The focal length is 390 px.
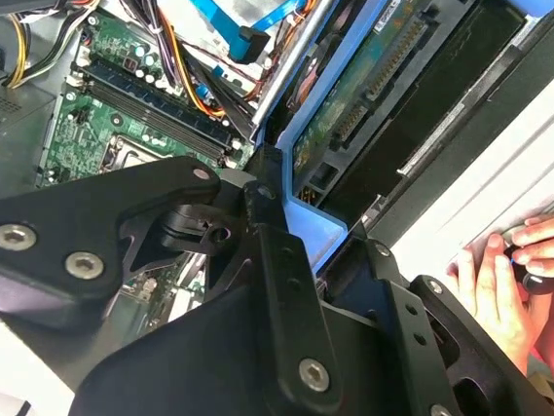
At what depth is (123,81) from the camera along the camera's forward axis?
32.8 centimetres

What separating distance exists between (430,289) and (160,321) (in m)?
0.359

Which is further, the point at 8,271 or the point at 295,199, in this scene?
the point at 295,199

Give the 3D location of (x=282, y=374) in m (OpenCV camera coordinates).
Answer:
(0.001, 0.027, 0.062)

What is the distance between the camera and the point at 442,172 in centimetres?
20.0

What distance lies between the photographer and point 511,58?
0.173 m

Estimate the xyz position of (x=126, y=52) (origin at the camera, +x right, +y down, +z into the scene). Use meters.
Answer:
(-0.128, -0.132, 0.324)

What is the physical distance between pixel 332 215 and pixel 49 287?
0.332 feet

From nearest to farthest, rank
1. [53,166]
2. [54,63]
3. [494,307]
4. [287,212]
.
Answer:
1. [287,212]
2. [54,63]
3. [53,166]
4. [494,307]

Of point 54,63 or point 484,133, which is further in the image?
point 54,63

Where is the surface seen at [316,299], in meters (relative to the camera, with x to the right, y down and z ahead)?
(0.009, 0.020, 0.083)

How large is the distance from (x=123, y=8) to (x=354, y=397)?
34.3cm

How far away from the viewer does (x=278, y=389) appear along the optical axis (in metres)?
0.061

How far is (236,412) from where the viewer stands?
0.201 ft

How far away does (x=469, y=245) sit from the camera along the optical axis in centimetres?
44.2

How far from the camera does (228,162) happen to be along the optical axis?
0.358 metres

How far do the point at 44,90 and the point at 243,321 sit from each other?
373 mm

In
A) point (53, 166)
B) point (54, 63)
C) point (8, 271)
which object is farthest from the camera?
point (53, 166)

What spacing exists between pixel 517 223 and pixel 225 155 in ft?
1.080

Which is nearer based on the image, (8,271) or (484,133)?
(8,271)

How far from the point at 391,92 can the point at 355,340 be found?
0.259 feet

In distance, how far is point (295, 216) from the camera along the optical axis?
0.131m

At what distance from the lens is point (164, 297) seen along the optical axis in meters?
0.442
